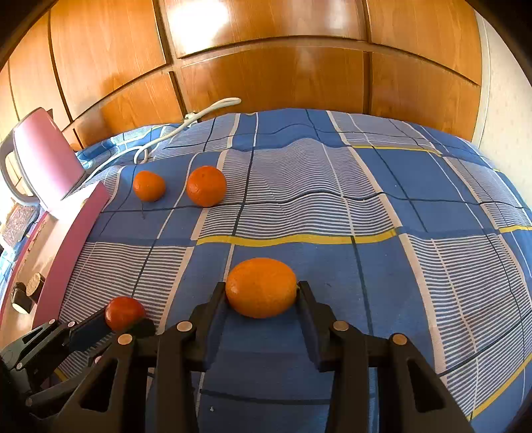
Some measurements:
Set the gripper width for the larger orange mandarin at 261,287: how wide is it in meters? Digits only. 0.038
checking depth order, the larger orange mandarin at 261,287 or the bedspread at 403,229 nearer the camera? larger orange mandarin
